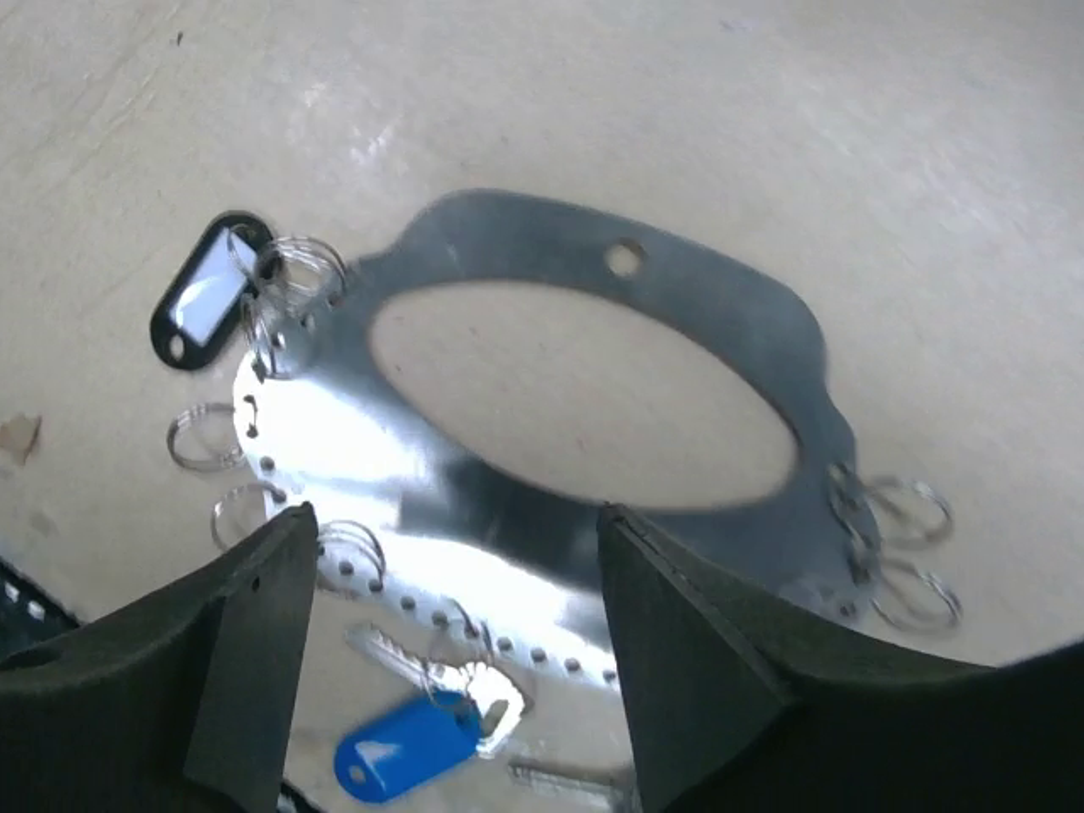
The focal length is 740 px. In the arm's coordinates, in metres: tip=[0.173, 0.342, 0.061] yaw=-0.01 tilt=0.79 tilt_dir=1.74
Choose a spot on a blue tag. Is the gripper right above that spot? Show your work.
Blue tag: pixel (410, 746)
Going straight down, the gripper lands at: (493, 505)
Gap right in the image ≈ -0.023 m
Gap up in the image ≈ -0.069 m
Image right, in the arm's axes = (cos(yaw), sin(yaw)) = (cos(-0.01), sin(-0.01)) = (1.000, -0.010)
Image up, in the arm's axes = (-sin(yaw), cos(yaw)) = (0.010, 1.000)
Move = gap right * image right + gap up * image up = -0.023 * (1.000, -0.010) + (-0.069) * (0.010, 1.000) = (-0.024, -0.069) m
Target = tip + move = (0.173, 0.342) + (-0.024, -0.069) = (0.149, 0.273) m
Distance to move = sqrt((-0.024)^2 + (-0.069)^2) = 0.073 m
Lined up (within 0.02 m)? 0.073 >= 0.02, so no
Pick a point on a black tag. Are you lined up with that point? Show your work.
Black tag: pixel (202, 304)
Going straight down, the gripper lands at: (493, 505)
Gap right in the image ≈ -0.084 m
Gap up in the image ≈ 0.055 m
Image right, in the arm's axes = (cos(yaw), sin(yaw)) = (cos(-0.01), sin(-0.01)) = (1.000, -0.010)
Image up, in the arm's axes = (-sin(yaw), cos(yaw)) = (0.010, 1.000)
Move = gap right * image right + gap up * image up = -0.084 * (1.000, -0.010) + 0.055 * (0.010, 1.000) = (-0.083, 0.056) m
Target = tip + move = (0.173, 0.342) + (-0.083, 0.056) = (0.090, 0.398) m
Distance to move = sqrt((-0.083)^2 + 0.056^2) = 0.100 m
Lined up (within 0.02 m)? 0.100 >= 0.02, so no
